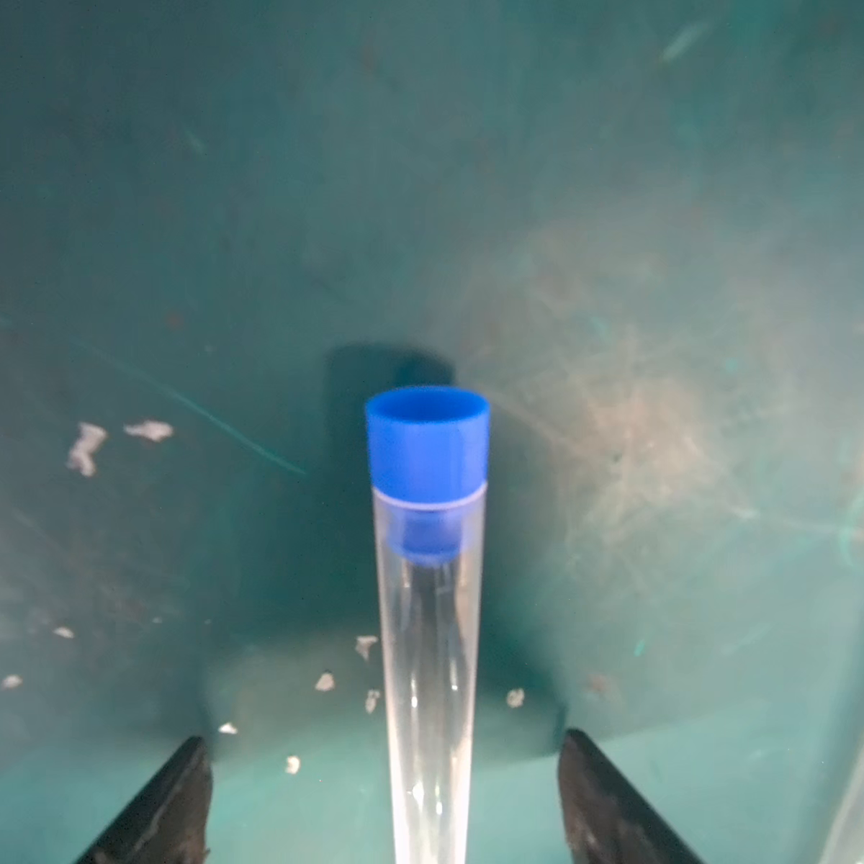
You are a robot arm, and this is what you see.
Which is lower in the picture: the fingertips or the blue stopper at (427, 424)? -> The fingertips are lower in the picture.
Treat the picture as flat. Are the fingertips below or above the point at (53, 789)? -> In the picture, the fingertips are above the point at (53, 789).
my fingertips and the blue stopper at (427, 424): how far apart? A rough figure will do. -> Around 7 centimetres to the blue stopper at (427, 424).
